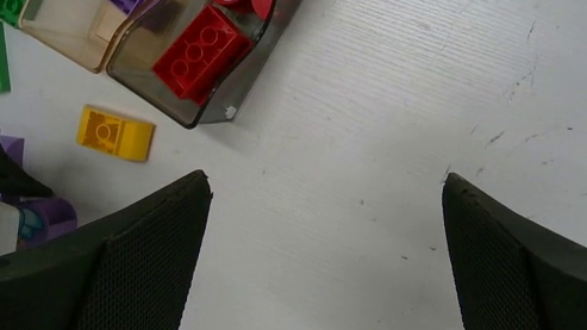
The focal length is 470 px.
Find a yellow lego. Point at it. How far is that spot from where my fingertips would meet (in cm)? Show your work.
Where the fingertips would meet: pixel (324, 183), depth ~ 14.9 cm
Yellow lego: pixel (114, 135), depth ~ 38.1 cm
Ahead = object depth - fingertip depth = 38.1 - 14.9 = 23.2 cm
Right of the fingertips ~ -18.2 cm
Down from the fingertips ~ -1.3 cm
Total distance = sqrt(ahead**2 + right**2 + down**2) = sqrt(23.2**2 + (-18.2)**2 + (-1.3)**2) = 29.5 cm
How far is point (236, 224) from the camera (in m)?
0.377
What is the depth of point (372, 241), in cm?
35.5
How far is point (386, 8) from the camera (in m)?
0.349
